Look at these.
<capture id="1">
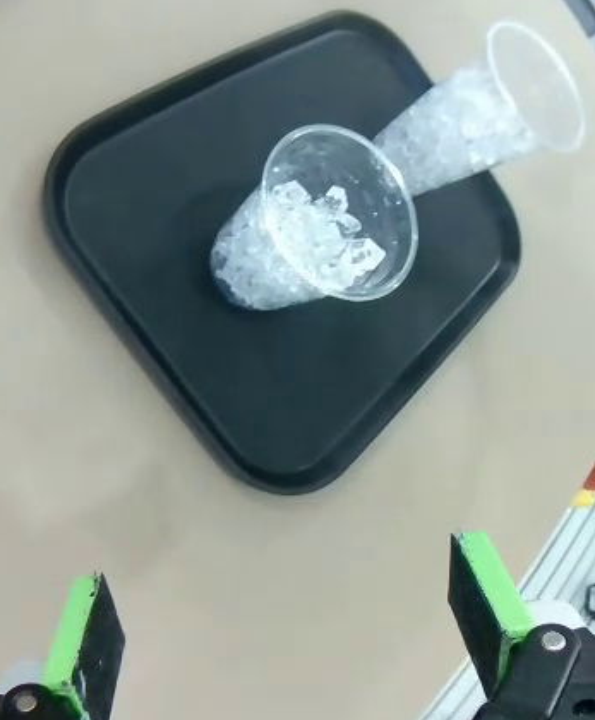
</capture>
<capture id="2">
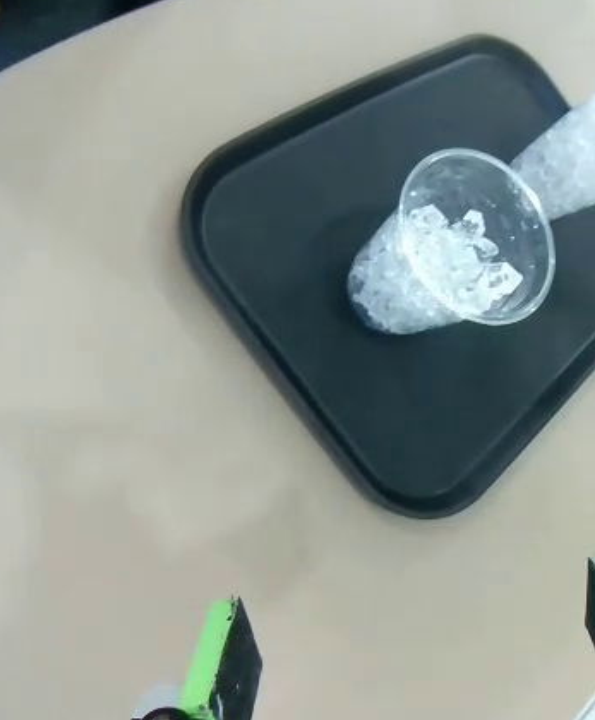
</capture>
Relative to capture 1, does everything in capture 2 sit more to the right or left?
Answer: right
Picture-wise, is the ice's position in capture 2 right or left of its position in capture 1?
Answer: right
